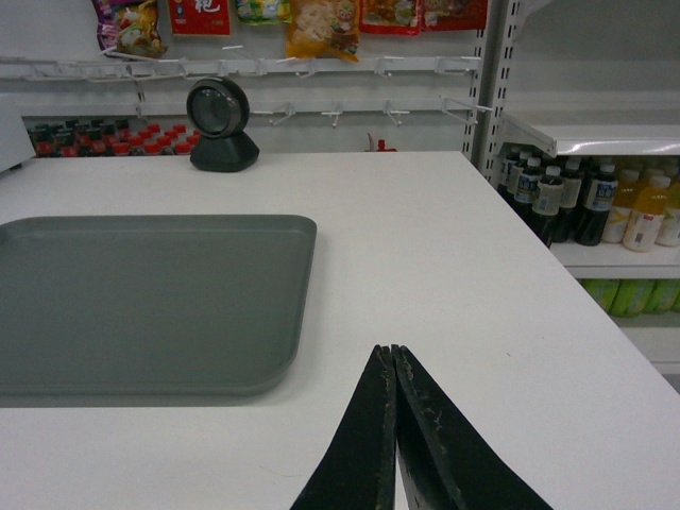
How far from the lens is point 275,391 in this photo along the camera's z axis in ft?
0.915

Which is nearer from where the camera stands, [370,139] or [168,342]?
[168,342]

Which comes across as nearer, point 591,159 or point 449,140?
point 591,159

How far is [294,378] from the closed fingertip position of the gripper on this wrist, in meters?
0.200

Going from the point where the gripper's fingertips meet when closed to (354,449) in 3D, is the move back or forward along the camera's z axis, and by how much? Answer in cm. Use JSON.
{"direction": "back", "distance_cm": 3.3}

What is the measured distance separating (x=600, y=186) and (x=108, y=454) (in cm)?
112.5

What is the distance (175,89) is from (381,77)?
54.8 centimetres

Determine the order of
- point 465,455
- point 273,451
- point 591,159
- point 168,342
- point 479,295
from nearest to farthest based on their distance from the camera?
point 465,455, point 273,451, point 168,342, point 479,295, point 591,159

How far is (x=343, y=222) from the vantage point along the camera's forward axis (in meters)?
0.510

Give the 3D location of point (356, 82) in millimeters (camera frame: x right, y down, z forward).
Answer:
(22, -479, 1130)

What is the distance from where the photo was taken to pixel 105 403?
0.272m

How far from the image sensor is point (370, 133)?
1.203m

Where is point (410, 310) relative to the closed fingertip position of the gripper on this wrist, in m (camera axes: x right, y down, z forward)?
(0.043, 0.018, 0.257)

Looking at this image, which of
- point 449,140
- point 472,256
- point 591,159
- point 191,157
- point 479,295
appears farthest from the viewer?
point 449,140

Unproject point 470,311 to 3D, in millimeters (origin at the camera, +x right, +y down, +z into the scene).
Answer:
(102, 41, 357)

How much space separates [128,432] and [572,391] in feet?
0.922

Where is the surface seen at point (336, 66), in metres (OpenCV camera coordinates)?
(-0.031, -0.503, 1.090)

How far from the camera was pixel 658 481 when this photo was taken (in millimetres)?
226

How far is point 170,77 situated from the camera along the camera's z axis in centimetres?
109.3

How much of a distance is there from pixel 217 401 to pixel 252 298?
4.37 inches

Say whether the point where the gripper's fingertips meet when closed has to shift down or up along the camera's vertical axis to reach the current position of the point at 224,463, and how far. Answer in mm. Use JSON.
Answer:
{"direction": "down", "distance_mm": 88}

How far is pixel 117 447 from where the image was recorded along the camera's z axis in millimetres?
244

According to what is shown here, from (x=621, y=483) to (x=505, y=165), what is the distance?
3.605 feet

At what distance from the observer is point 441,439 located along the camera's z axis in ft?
0.230

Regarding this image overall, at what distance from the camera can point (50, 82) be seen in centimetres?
111.2

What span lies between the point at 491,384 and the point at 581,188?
956 millimetres

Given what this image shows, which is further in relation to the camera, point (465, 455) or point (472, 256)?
point (472, 256)
